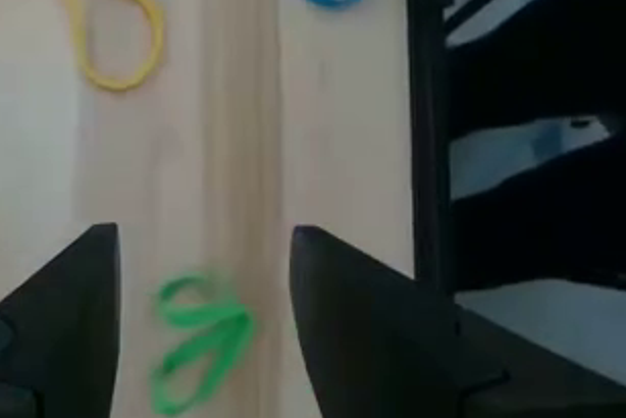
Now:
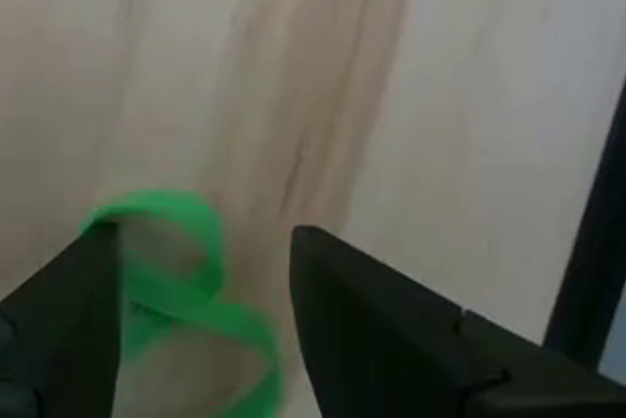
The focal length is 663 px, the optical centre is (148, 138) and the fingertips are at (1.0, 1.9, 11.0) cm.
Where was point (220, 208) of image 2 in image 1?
[214, 267]
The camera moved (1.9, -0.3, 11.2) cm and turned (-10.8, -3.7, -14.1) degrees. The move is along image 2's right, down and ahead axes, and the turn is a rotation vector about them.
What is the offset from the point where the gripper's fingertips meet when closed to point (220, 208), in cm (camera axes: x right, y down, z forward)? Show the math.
Same point in image 1: (214, 267)
Lens distortion: too large to triangulate
Depth by eye ≈ 11.6 cm
Right of the camera = (x − centre x) × depth ÷ focal length = (220 − 148) × 11.6 ÷ 663 = 1.3 cm
Down from the camera = (y − centre y) × depth ÷ focal length = (208 − 138) × 11.6 ÷ 663 = 1.2 cm
Offset = (right, down, depth) − fingertips = (1.3, 1.2, 11.6) − (1.0, 1.9, 11.0) = (0.3, -0.7, 0.6) cm
Between the fingers? maybe
